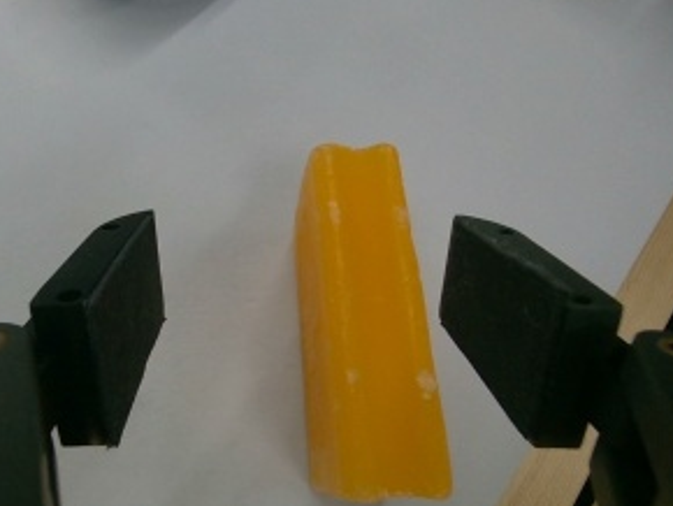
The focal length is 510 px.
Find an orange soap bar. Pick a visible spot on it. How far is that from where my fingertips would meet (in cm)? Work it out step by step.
Where the fingertips would meet: pixel (314, 271), depth ≈ 11.2 cm
Orange soap bar: pixel (377, 432), depth ≈ 12.9 cm
Forward = object depth - fingertip depth = 12.9 - 11.2 = 1.7 cm
Right of the fingertips ≈ 1.8 cm
Down from the fingertips ≈ 4.2 cm
Total distance = √(forward² + right² + down²) = √(1.7² + 1.8² + 4.2²) = 4.9 cm
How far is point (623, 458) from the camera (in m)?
0.07
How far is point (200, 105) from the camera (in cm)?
24.8
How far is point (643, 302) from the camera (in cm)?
23.2
